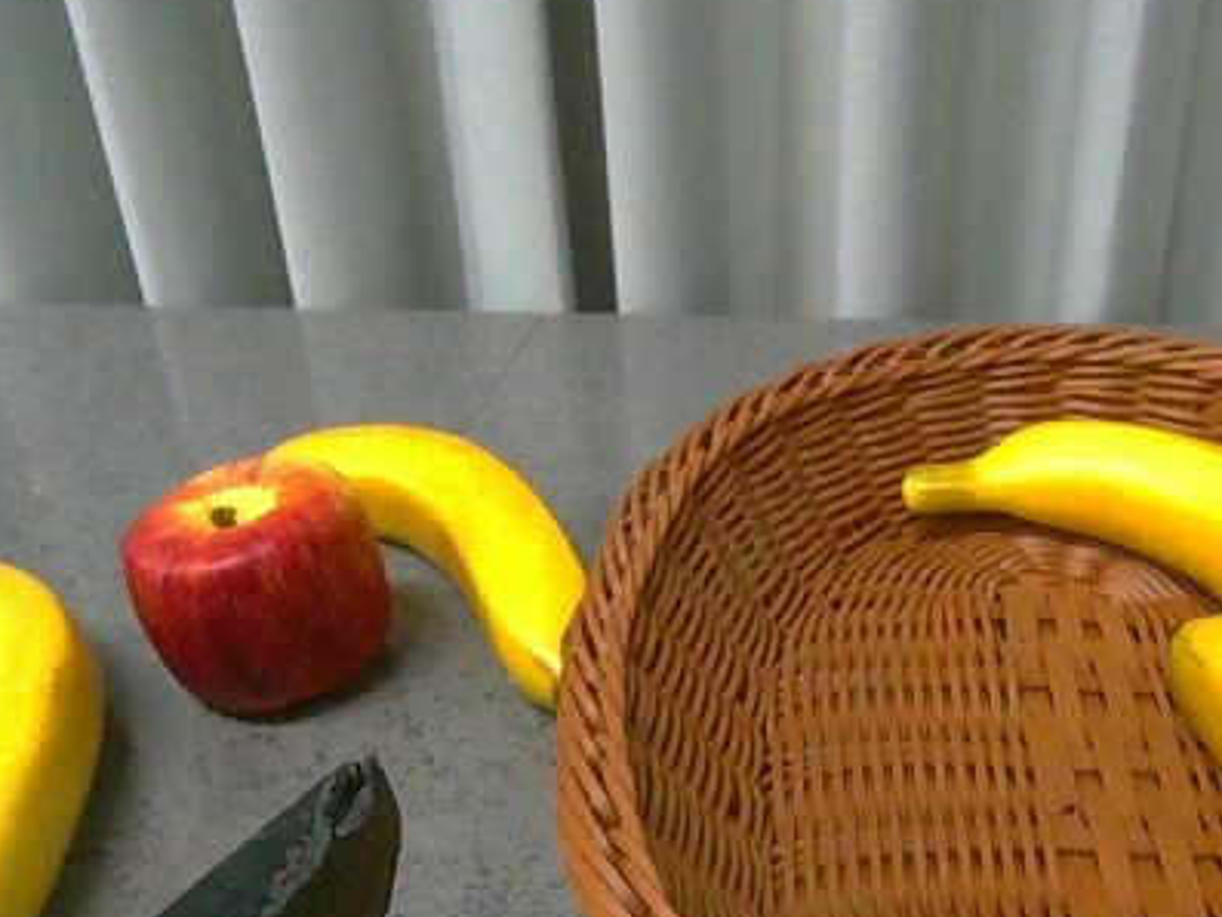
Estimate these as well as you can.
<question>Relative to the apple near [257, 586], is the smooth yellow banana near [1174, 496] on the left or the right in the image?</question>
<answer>right</answer>
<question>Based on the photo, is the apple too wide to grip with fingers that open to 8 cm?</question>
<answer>no</answer>
